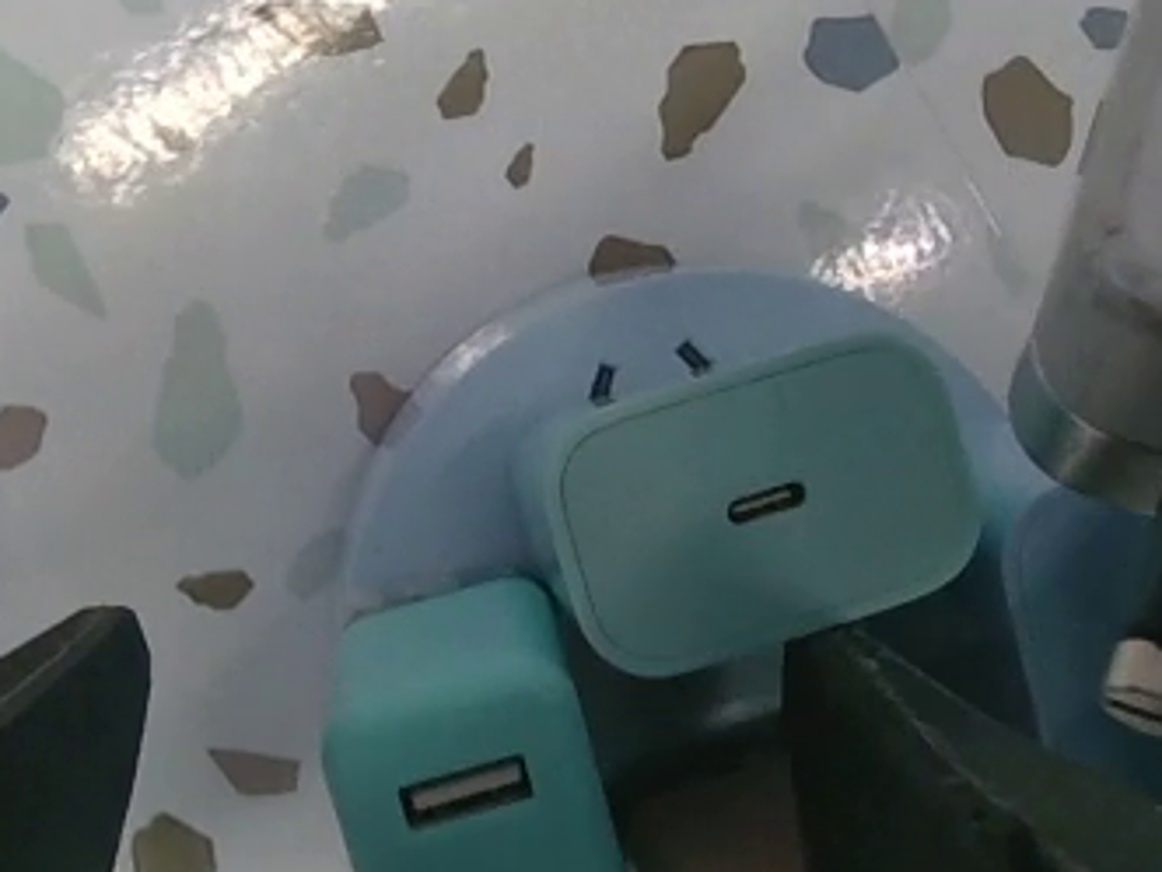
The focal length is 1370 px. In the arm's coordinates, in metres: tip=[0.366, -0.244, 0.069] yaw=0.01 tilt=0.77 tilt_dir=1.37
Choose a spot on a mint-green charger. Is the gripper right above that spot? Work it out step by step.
Mint-green charger: pixel (757, 506)
Where the gripper would land: (458, 635)
Gap right in the image ≈ 0.026 m
Gap up in the image ≈ 0.016 m
Image right, in the arm's axes = (cos(yaw), sin(yaw)) = (cos(0.01), sin(0.01)) = (1.000, 0.010)
Image up, in the arm's axes = (-sin(yaw), cos(yaw)) = (-0.010, 1.000)
Move = gap right × image right + gap up × image up = 0.026 × (1.000, 0.010) + 0.016 × (-0.010, 1.000) = (0.026, 0.016) m
New position = tip + move = (0.366, -0.244) + (0.026, 0.016) = (0.392, -0.228) m
Length of the move = √(0.026² + 0.016²) = 0.031 m
Lined up (within 0.02 m)? 0.031 ≥ 0.02, so no
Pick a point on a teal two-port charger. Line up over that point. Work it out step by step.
Teal two-port charger: pixel (484, 863)
Where the gripper would land: (458, 635)
Gap right in the image ≈ -0.001 m
Gap up in the image ≈ -0.017 m
Image right, in the arm's axes = (cos(yaw), sin(yaw)) = (cos(0.01), sin(0.01)) = (1.000, 0.010)
Image up, in the arm's axes = (-sin(yaw), cos(yaw)) = (-0.010, 1.000)
Move = gap right × image right + gap up × image up = -0.001 × (1.000, 0.010) + (-0.017) × (-0.010, 1.000) = (-0.001, -0.017) m
New position = tip + move = (0.366, -0.244) + (-0.001, -0.017) = (0.365, -0.261) m
Length of the move = √((-0.001)² + (-0.017)²) = 0.017 m
Lined up to begin with (within 0.02 m)? 0.017 < 0.02, so yes
